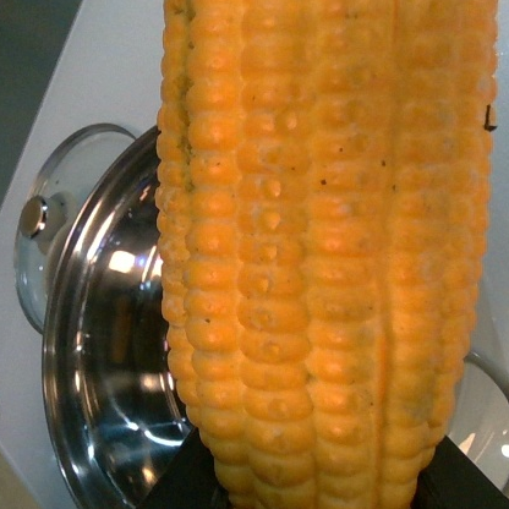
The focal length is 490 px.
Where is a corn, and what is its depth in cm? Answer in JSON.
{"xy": [323, 148], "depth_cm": 6.1}
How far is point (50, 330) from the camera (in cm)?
31.6
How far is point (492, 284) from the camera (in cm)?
29.5
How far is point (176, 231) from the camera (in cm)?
7.1
